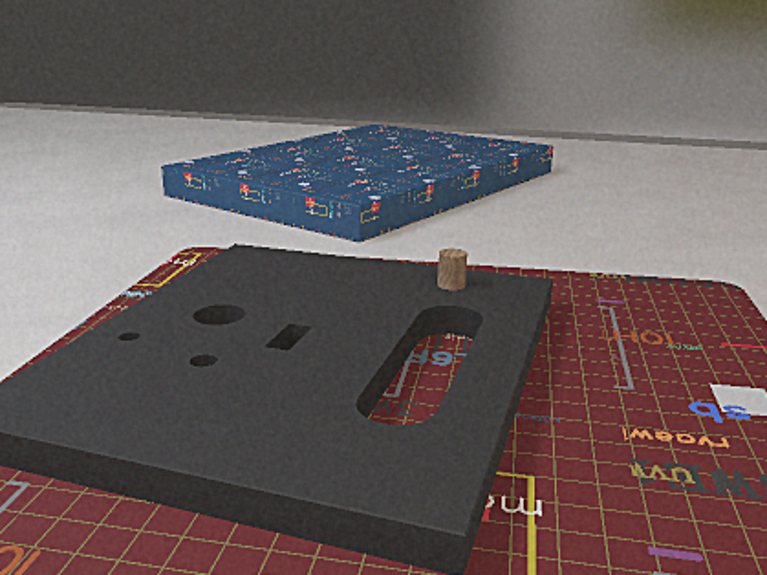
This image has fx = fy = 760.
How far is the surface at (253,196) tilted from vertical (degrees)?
0°
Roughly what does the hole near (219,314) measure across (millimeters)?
22 millimeters
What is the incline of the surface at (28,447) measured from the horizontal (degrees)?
89°
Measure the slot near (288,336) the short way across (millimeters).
10 millimeters
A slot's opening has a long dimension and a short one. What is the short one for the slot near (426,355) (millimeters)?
26 millimeters
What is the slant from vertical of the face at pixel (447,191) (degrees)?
1°
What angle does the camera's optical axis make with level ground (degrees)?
20°
